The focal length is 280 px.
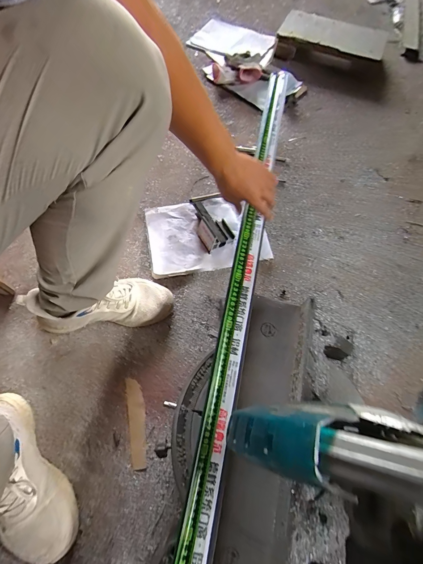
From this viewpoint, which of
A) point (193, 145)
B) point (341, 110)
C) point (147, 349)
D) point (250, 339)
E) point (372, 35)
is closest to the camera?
point (193, 145)

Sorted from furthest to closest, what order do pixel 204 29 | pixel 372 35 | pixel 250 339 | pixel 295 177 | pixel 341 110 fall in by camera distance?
pixel 204 29 > pixel 372 35 > pixel 341 110 > pixel 295 177 > pixel 250 339

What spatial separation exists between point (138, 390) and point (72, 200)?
1.305 feet

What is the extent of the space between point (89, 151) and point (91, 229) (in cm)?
10.7

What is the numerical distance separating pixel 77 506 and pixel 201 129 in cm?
65.6

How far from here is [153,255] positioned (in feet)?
2.21

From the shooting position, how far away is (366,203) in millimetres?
764

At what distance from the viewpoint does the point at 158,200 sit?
0.76 metres

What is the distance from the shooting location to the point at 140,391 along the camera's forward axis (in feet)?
1.82

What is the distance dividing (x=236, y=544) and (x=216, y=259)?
513 mm

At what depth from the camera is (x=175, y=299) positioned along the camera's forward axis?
0.64 meters

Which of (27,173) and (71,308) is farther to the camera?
(71,308)

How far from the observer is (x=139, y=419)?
53.4cm

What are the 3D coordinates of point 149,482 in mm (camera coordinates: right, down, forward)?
(-109, 354, 492)

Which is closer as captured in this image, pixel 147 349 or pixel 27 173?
pixel 27 173

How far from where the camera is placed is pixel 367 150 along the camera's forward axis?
836mm

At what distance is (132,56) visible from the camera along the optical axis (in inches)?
9.34

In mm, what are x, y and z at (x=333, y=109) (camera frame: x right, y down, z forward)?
(417, -590, 955)

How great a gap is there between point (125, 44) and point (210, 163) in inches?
10.18

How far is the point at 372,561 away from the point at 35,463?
0.49m

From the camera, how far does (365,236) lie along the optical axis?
0.72 meters

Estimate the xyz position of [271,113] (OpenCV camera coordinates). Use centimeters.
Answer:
(15.7, -44.2, 73.2)

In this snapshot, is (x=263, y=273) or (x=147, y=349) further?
(x=263, y=273)
